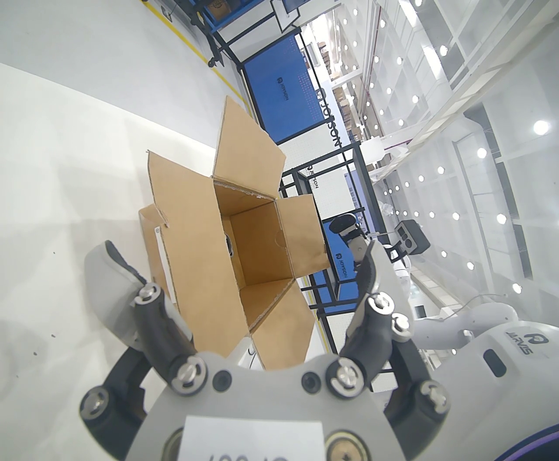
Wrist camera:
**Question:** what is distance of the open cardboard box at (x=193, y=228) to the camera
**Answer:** 22.8 cm

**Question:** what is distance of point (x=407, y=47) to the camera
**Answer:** 391.9 cm

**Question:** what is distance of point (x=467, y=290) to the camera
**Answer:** 459.3 cm

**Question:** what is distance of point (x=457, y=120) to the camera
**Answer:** 405.7 cm

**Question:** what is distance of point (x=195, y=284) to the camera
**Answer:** 20.7 cm

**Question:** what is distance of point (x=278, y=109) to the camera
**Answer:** 312.6 cm

